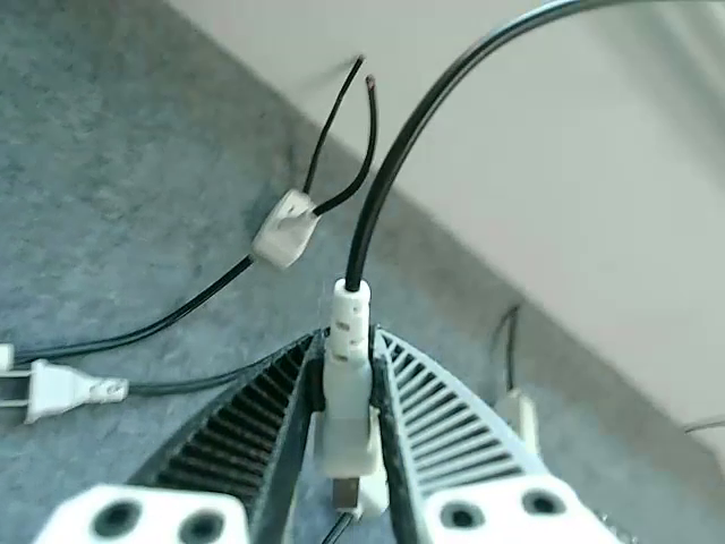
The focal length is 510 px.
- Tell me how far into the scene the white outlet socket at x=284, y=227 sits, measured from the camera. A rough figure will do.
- I'd estimate 33 centimetres.
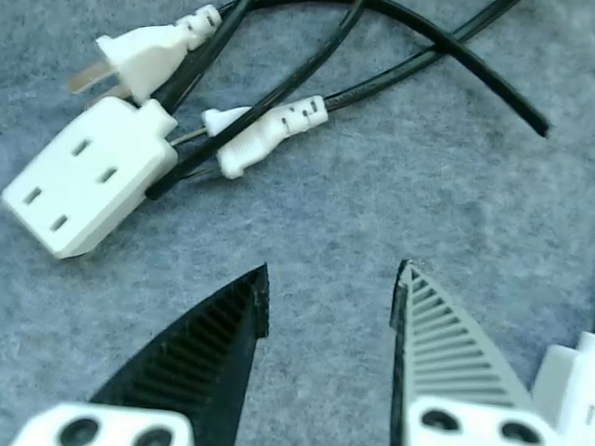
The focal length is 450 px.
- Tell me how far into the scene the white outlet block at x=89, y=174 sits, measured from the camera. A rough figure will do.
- I'd estimate 15 centimetres.
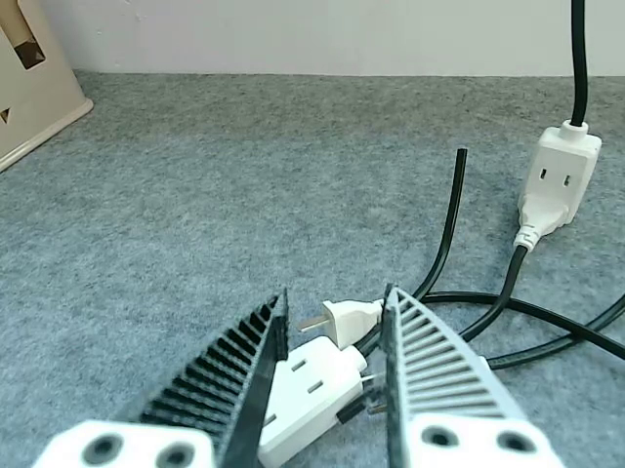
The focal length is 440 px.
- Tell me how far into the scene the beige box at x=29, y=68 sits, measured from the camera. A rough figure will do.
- I'd estimate 36 centimetres.
